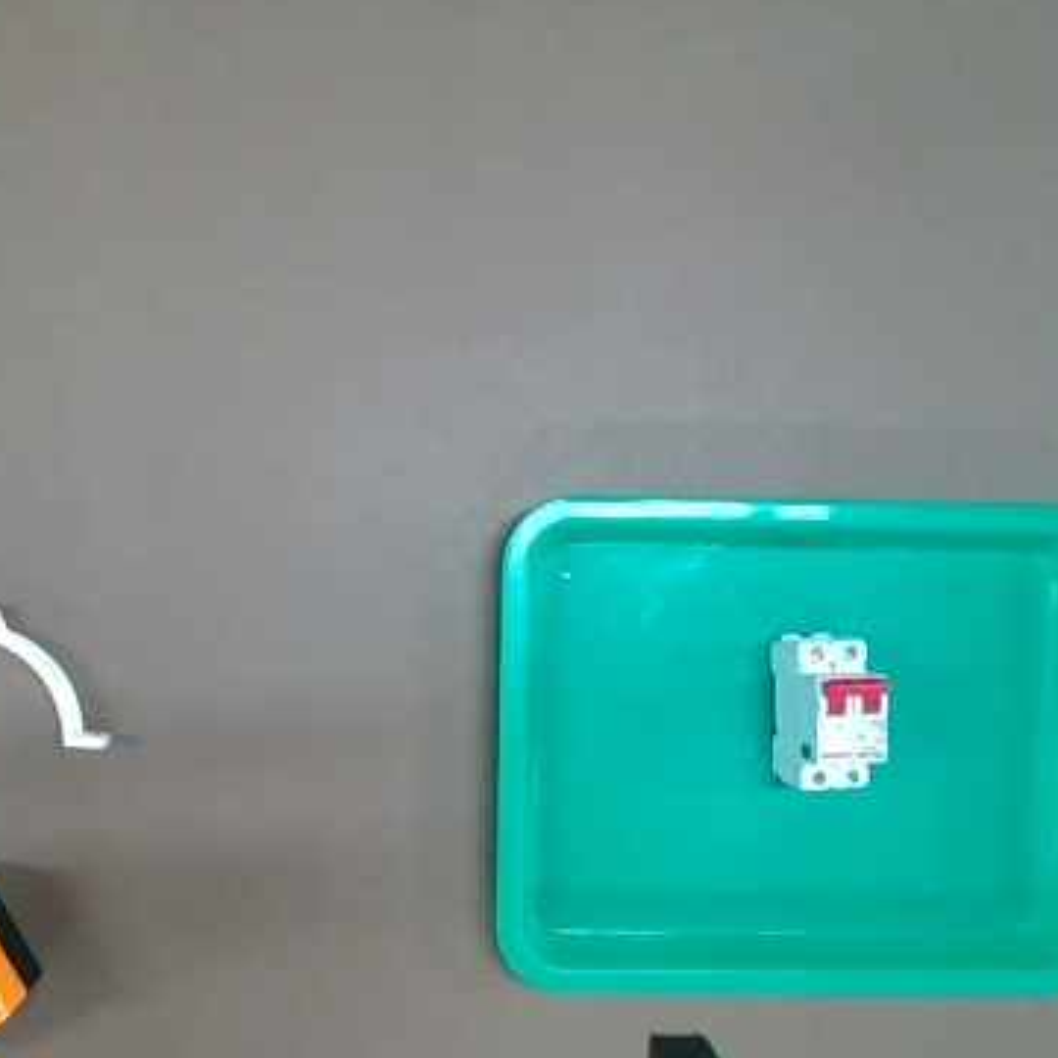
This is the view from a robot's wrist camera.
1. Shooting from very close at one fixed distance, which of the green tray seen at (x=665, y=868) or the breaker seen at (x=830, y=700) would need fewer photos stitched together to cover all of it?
The breaker.
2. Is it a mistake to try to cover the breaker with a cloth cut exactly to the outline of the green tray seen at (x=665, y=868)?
No.
